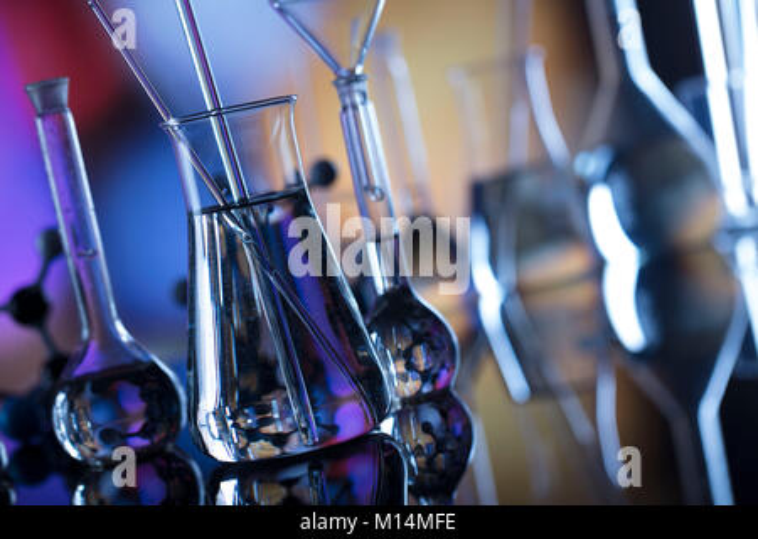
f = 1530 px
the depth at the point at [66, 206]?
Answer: 694 mm
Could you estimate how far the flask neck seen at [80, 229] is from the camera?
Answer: 692 mm
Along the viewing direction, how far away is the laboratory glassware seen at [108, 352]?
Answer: 686 mm
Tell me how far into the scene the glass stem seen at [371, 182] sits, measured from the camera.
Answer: 674 mm
